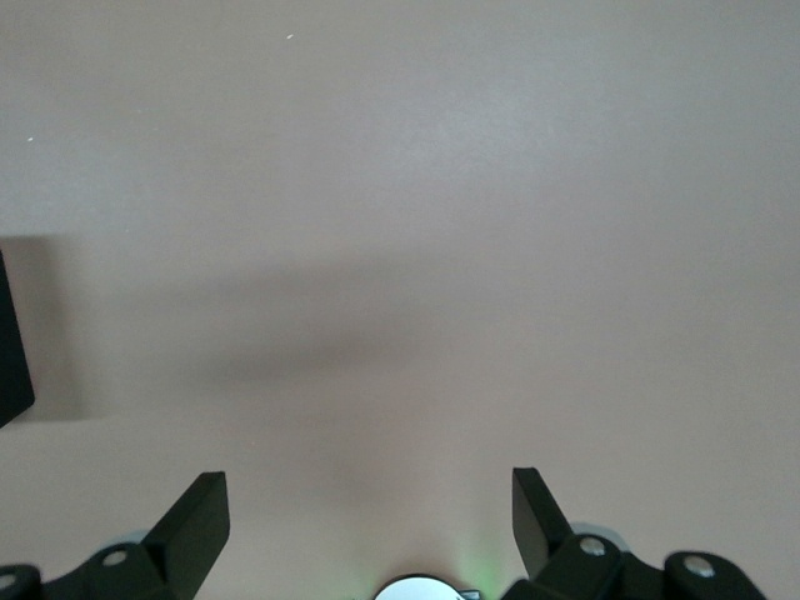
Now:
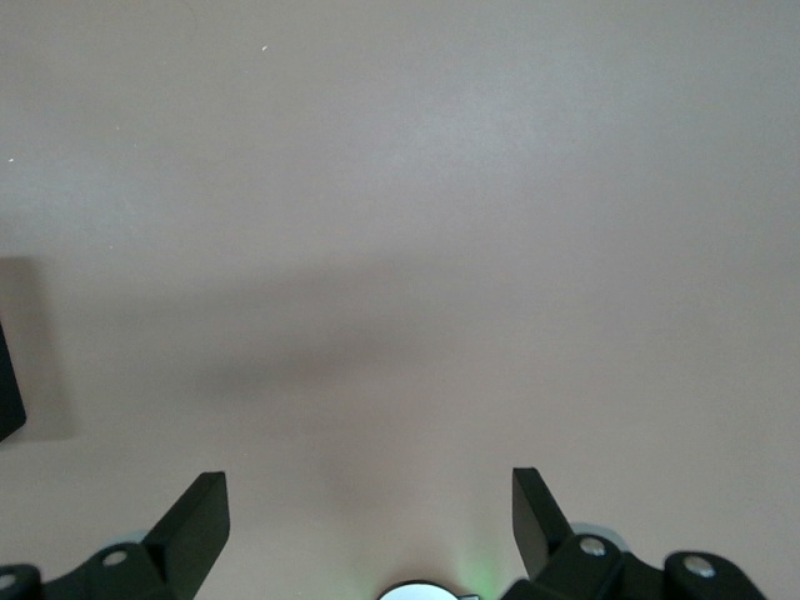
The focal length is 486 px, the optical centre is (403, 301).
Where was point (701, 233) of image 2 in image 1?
[717, 238]
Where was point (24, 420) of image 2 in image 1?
[32, 401]
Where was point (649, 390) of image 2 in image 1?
[657, 393]
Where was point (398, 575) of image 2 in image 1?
[399, 568]
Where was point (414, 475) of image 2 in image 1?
[420, 469]
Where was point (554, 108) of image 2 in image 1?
[576, 108]
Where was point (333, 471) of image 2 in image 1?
[340, 463]
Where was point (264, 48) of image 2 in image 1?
[289, 36]
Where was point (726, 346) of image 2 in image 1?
[736, 352]
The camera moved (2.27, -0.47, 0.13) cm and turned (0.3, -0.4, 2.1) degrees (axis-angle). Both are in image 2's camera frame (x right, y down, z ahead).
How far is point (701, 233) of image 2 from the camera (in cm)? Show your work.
In image 1: (717, 238)
Lens distortion: small
Without the rotation = (717, 238) rotated by (-0.3, 0.4, -2.1) degrees = (719, 229)
Disparity in x = 719 − 701 = 18 px
Pixels from centre = 719 − 403 = 316 px
Depth = (focal length × move right − pixels from centre × move ahead) / disparity = (486 × 2.27 − 316 × 0.13) / 18 = (1103.22 − 41.08) / 18 = 1062.14 / 18 = 59.0 cm
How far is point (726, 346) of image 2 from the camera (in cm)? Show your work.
In image 1: (736, 352)
Lens distortion: small
Without the rotation = (736, 352) rotated by (-0.3, 0.4, -2.1) degrees = (743, 342)
Disparity in x = 743 − 726 = 17 px
Pixels from centre = 743 − 403 = 340 px
Depth = (focal length × move right − pixels from centre × move ahead) / disparity = (486 × 2.27 − 340 × 0.13) / 17 = (1103.22 − 44.2) / 17 = 1059.02 / 17 = 62.3 cm
